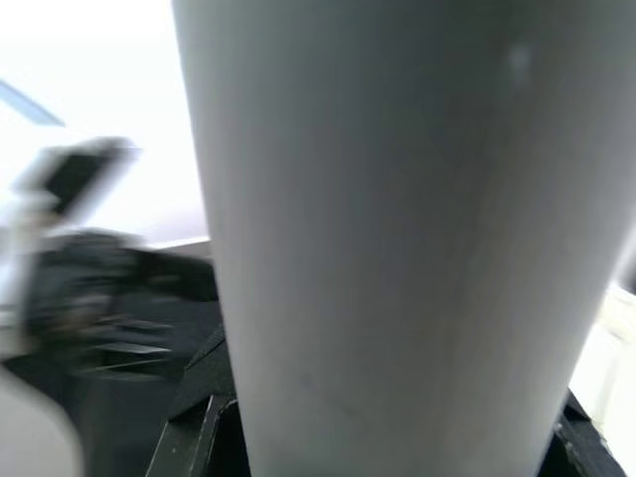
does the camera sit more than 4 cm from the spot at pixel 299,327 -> yes
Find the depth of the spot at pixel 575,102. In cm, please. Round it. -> 4 cm
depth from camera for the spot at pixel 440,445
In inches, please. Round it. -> 2 in
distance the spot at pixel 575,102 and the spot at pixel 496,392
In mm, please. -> 37 mm
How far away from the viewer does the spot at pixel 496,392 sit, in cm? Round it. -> 5 cm
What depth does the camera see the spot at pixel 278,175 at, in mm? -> 47 mm
